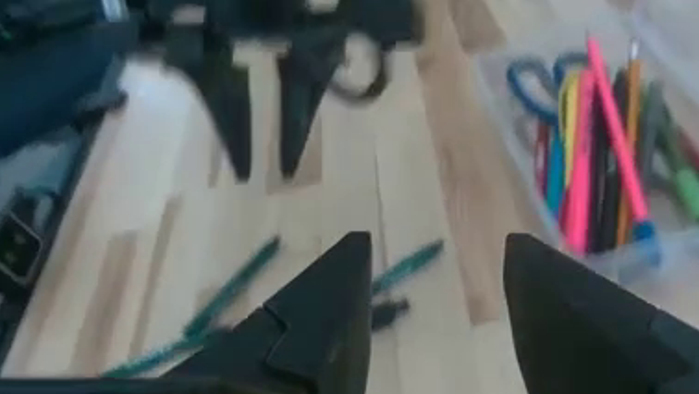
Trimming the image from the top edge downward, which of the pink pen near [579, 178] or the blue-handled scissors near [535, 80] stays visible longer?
The pink pen.
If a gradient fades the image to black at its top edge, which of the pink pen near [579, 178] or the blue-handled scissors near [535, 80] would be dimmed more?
The blue-handled scissors.
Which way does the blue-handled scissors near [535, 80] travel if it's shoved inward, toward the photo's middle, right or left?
Left.
